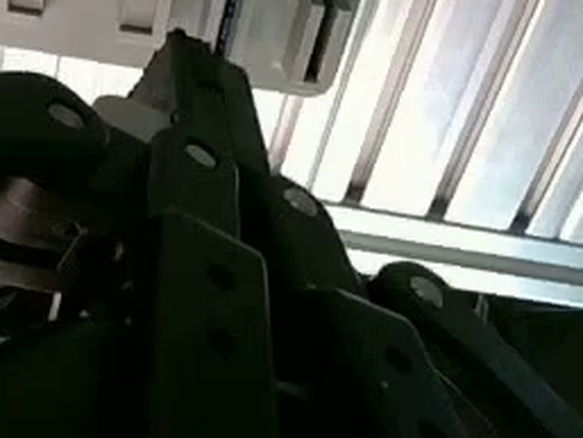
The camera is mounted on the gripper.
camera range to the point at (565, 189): 42.6 centimetres.
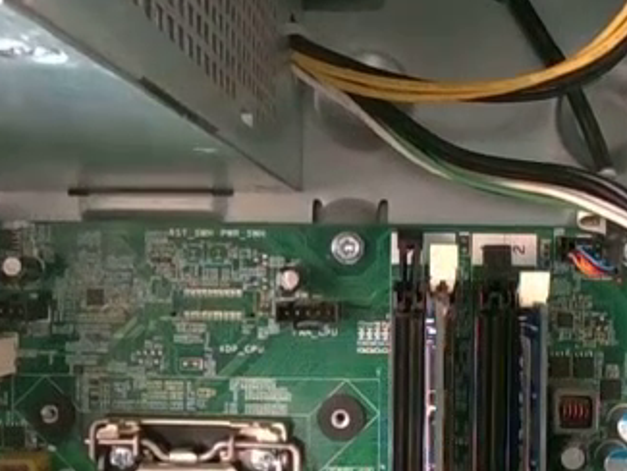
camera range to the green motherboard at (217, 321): 19.8 centimetres.
